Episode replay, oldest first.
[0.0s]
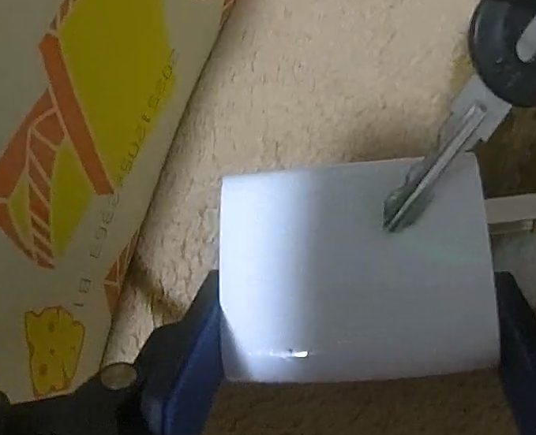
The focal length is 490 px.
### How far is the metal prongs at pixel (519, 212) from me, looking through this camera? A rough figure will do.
approximately 104 millimeters

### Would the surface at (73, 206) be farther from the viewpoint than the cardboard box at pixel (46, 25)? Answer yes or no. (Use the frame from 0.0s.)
yes

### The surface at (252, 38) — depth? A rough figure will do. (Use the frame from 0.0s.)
approximately 159 millimeters

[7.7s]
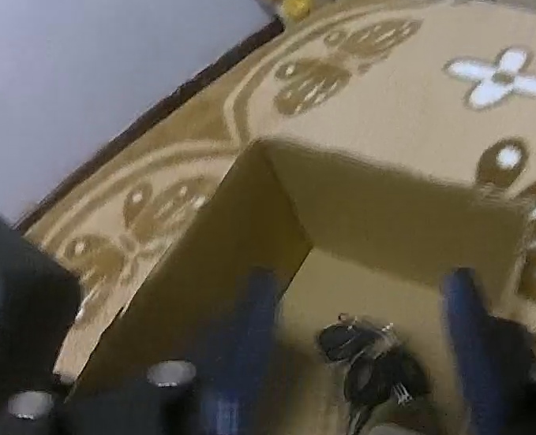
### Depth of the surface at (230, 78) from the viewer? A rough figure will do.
approximately 565 millimeters

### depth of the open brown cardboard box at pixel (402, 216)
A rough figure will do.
approximately 236 millimeters

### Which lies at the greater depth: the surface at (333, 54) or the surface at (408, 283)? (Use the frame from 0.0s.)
the surface at (333, 54)

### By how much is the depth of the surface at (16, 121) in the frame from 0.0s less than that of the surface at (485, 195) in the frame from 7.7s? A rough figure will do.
91 millimeters

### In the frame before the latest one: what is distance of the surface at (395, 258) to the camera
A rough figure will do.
approximately 98 millimeters

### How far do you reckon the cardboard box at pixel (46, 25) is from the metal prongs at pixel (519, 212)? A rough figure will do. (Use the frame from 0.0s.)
approximately 119 millimeters

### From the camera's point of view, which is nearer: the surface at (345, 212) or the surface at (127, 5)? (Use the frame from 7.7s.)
the surface at (345, 212)

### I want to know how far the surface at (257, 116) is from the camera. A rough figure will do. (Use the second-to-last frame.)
approximately 149 millimeters

